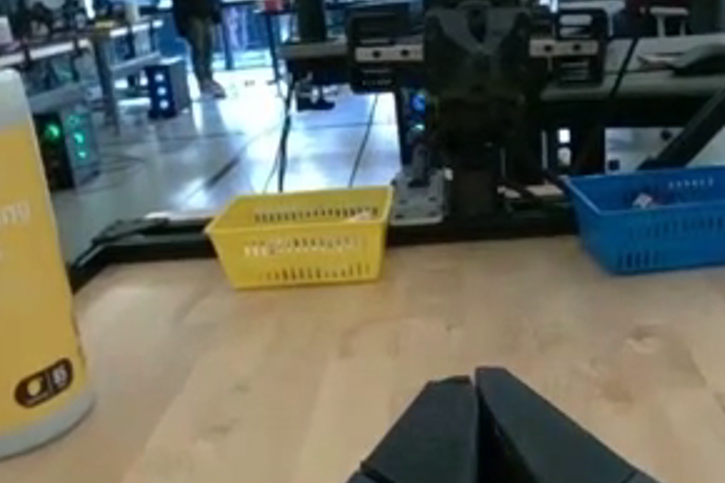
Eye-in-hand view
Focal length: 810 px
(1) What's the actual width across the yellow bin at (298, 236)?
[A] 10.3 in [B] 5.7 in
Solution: B
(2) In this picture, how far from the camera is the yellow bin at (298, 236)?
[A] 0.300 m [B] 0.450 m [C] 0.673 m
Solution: C
